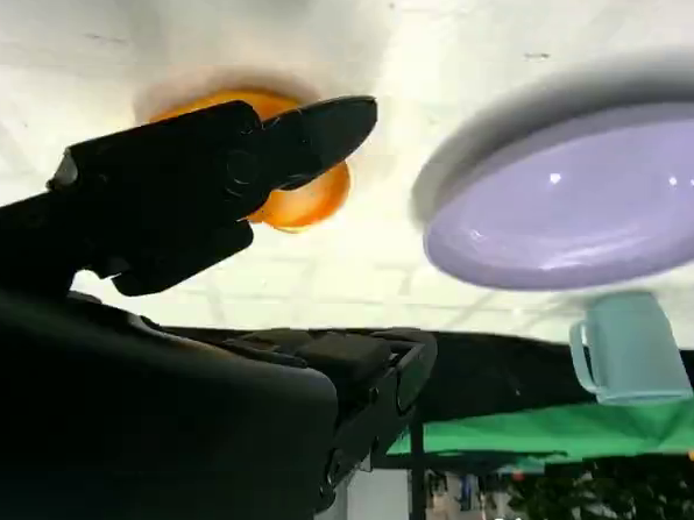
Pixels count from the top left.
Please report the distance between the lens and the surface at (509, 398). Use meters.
Approximately 0.916 m

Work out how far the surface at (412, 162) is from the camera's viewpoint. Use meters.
Approximately 0.257 m

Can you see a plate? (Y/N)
Y

